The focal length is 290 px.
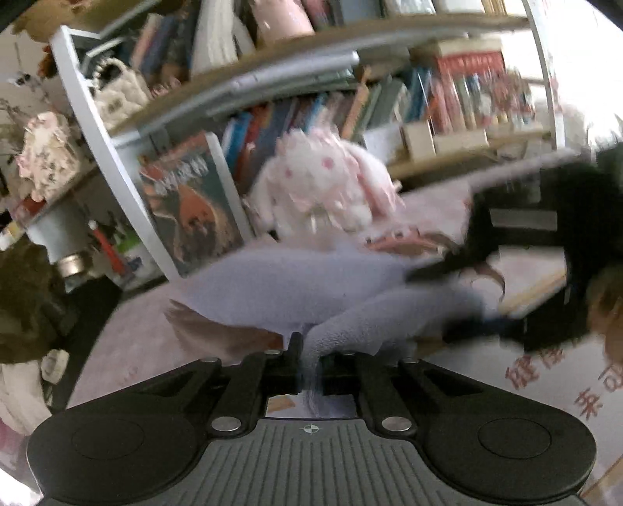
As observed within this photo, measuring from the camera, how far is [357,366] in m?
0.091

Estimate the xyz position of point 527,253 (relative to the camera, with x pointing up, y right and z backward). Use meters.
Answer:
(0.018, 0.256, -0.278)

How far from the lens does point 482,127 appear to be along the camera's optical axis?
49.3 cm

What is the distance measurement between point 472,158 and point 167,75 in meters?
0.622

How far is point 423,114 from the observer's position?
1.634 feet

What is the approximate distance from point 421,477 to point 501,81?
28.40 inches

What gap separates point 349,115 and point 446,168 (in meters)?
0.218

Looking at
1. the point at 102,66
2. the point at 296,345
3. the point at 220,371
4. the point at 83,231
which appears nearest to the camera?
the point at 220,371

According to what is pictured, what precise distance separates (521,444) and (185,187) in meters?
0.513

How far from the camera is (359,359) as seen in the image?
0.315ft

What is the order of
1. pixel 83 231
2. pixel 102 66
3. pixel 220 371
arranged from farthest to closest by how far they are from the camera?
pixel 83 231 → pixel 102 66 → pixel 220 371

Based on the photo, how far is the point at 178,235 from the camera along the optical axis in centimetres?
48.6

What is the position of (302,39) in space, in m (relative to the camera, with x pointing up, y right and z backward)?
(0.372, -0.017, -0.363)

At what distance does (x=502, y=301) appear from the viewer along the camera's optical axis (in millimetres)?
244

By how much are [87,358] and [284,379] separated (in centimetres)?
56.3

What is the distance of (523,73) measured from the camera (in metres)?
0.429

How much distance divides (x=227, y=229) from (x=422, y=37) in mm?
564

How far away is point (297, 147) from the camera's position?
1.316ft

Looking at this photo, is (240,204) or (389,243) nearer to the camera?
(389,243)

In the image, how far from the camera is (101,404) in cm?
5.6

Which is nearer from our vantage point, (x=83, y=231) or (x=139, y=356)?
(x=139, y=356)

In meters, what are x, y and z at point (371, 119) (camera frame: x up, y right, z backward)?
(0.296, 0.117, -0.514)

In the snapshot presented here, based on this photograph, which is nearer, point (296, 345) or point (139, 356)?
point (296, 345)
